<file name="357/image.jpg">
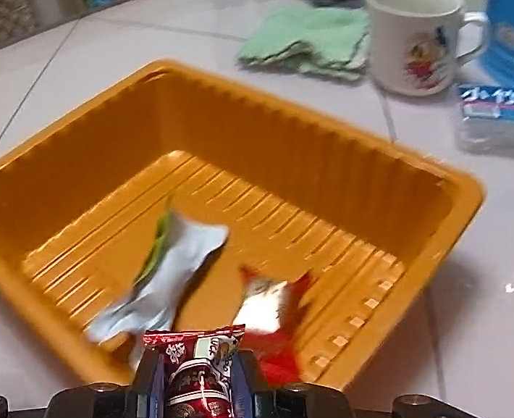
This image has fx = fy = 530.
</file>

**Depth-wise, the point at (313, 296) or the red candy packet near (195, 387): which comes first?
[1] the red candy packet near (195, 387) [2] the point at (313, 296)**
1

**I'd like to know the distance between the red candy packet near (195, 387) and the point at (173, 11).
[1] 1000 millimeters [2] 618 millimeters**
2

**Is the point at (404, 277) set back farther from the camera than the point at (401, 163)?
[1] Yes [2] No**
2

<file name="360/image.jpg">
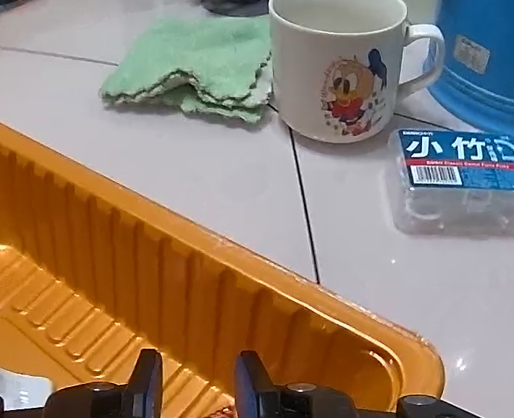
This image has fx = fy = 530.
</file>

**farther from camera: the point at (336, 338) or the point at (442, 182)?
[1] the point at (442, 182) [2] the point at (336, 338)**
1

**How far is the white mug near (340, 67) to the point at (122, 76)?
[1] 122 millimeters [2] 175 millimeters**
2

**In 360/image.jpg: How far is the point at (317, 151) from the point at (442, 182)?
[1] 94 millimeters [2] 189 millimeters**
1

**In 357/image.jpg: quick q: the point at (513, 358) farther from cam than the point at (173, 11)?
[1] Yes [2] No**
2

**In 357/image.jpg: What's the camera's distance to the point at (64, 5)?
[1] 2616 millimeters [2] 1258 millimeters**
2

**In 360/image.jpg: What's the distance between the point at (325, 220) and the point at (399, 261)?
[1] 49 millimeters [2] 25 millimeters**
1

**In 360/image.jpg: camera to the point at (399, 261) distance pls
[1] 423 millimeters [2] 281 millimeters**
2

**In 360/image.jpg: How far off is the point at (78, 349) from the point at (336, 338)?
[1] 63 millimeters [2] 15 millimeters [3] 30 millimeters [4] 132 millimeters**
4

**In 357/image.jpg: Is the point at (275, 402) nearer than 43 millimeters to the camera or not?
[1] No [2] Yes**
1

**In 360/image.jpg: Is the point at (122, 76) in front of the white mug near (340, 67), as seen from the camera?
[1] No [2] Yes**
1

